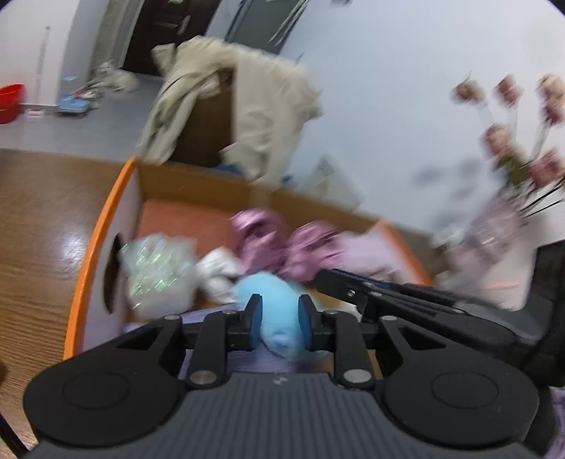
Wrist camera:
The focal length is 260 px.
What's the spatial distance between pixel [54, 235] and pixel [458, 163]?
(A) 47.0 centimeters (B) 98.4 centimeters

B

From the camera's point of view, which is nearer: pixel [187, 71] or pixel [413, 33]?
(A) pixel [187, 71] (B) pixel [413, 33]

A

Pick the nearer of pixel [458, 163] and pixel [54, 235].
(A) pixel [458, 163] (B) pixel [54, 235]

B

